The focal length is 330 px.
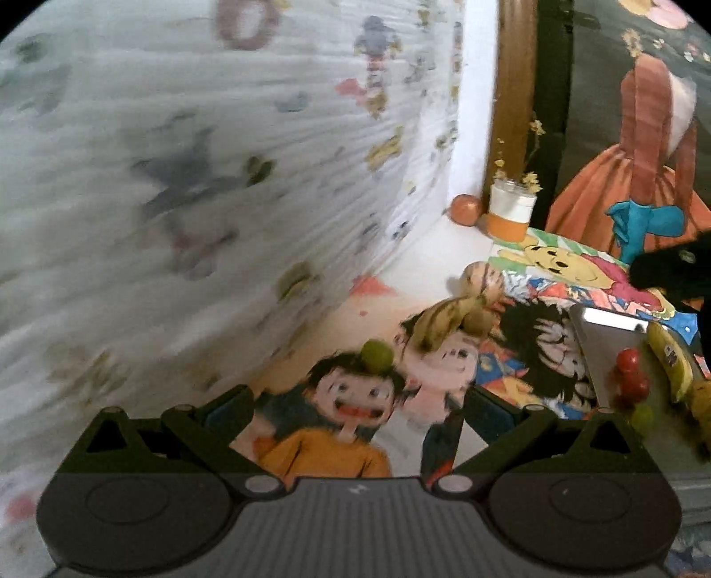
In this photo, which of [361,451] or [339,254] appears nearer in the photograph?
[361,451]

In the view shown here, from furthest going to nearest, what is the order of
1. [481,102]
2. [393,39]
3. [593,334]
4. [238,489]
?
[481,102]
[593,334]
[393,39]
[238,489]

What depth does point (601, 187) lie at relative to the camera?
2.087 feet

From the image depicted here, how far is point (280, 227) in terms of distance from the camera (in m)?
0.173

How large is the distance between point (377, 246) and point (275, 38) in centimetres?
22.5

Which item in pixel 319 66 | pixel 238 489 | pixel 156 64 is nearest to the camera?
pixel 238 489

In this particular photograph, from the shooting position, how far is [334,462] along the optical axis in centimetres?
19.0

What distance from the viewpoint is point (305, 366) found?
0.256 metres

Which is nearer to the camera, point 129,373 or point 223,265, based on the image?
point 129,373

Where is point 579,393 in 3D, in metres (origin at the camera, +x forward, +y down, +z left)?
(0.246, 0.078, -0.203)

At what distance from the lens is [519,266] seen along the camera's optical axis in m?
0.463

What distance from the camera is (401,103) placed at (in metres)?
0.247

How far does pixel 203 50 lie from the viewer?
8.9 cm

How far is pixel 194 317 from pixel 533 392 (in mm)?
259

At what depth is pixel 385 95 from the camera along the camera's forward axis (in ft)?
0.720

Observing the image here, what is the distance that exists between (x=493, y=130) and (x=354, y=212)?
1.607 feet

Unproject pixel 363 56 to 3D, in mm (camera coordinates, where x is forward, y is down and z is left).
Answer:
(175, -171, -4)

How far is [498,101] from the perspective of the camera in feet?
1.660

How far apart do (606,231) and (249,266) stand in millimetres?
905

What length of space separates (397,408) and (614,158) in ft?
2.763

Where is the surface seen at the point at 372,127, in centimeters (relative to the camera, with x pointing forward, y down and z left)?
(22.0, -13.5, -1.1)

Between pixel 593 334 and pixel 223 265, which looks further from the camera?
pixel 593 334

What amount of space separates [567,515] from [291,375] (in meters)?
0.223
